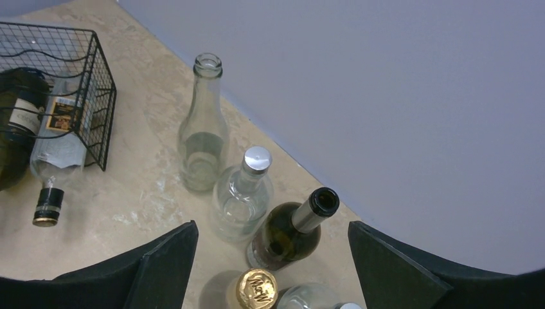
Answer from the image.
Q1. how far away is pixel (63, 163) from the camera in this shot
[centimeters]
A1. 43.8

Q2. Pixel (434, 177) — depth, in centimeters?
A2. 44.5

Q3. How far is it from pixel (389, 102) over to pixel (508, 225), in centimeters?
A3. 25.3

Q4. Can you see whether pixel (389, 102) or pixel (386, 213) is farther from the camera?
A4. pixel (386, 213)

Q5. How much distance separates the camera from pixel (101, 256), in centimeters?
A5. 44.7

Q6. Find the depth of pixel (508, 225). [centimeters]
A6. 40.9

Q7. Looking at this photo, what's the depth of pixel (94, 83), in centimeters?
A7. 55.0

